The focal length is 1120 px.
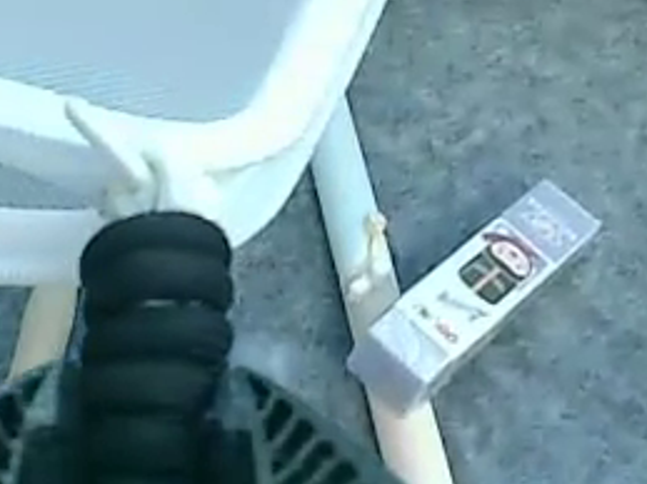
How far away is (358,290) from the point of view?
0.774 ft

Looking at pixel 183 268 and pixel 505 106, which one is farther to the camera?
pixel 505 106

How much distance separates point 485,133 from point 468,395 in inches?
2.64

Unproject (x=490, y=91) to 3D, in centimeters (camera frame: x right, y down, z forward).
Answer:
(4.0, -3.7, 27.7)

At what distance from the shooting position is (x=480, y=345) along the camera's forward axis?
228 millimetres

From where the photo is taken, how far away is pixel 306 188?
263mm

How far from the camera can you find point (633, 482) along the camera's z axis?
0.744ft

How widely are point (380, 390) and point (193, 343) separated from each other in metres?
0.099

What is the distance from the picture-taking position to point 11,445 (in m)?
0.110

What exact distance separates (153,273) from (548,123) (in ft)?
0.533

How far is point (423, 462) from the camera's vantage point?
0.220 meters

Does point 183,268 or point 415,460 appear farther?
point 415,460

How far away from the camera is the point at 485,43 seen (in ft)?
0.933

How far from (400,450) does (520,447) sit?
2.5cm

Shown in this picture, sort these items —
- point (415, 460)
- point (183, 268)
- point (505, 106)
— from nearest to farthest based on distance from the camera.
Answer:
point (183, 268)
point (415, 460)
point (505, 106)

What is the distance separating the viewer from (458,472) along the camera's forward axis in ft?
0.746

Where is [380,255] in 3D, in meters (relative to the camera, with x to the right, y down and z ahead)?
(0.012, 0.003, 0.242)

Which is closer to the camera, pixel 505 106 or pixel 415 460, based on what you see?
pixel 415 460

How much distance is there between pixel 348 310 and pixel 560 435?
48 millimetres

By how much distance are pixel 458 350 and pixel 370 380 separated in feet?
0.061

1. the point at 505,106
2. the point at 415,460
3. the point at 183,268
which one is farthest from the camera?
the point at 505,106

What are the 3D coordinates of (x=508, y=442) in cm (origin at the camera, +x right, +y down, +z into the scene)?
(3.6, 4.0, 23.1)

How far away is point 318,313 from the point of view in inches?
9.71
